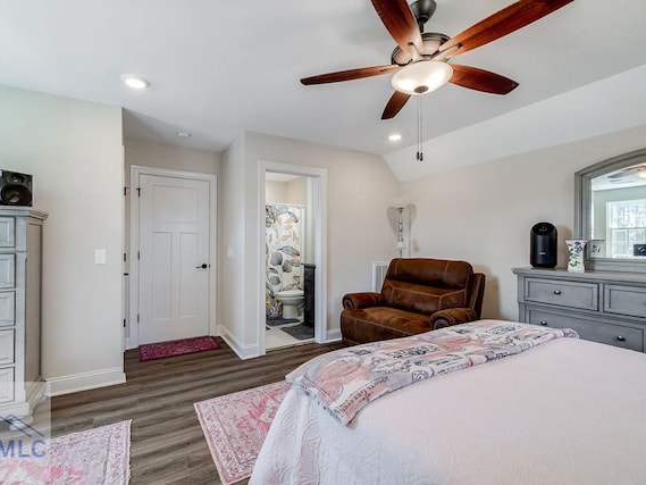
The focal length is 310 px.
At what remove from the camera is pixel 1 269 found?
6.53 feet

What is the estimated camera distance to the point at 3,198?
2.06 m

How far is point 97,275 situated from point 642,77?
4.51 metres

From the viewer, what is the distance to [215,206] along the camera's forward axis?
4.12 m

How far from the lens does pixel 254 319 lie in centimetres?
339

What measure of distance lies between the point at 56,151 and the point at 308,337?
10.7 ft

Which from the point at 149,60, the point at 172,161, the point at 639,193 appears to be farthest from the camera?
the point at 172,161

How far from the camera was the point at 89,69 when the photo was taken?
214 cm

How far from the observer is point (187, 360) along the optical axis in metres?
3.25

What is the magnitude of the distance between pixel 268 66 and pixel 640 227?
3.20 m

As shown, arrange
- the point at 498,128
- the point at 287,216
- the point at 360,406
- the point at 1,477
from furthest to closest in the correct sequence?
1. the point at 287,216
2. the point at 498,128
3. the point at 1,477
4. the point at 360,406

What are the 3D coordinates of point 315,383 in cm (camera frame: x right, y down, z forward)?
(-3, 55, 121)

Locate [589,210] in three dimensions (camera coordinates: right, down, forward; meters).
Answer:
(2.37, -0.28, 2.86)

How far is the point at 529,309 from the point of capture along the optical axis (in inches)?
113

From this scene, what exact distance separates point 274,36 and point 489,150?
2.68m

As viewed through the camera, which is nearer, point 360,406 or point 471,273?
point 360,406

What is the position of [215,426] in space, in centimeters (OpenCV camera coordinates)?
(-73, 124, 207)

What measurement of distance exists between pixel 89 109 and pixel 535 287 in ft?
13.8

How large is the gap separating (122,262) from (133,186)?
4.10ft

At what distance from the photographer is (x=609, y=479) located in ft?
2.35

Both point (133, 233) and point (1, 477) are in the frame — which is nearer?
point (1, 477)

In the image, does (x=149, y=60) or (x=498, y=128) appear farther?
(x=498, y=128)

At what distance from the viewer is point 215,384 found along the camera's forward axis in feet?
8.87
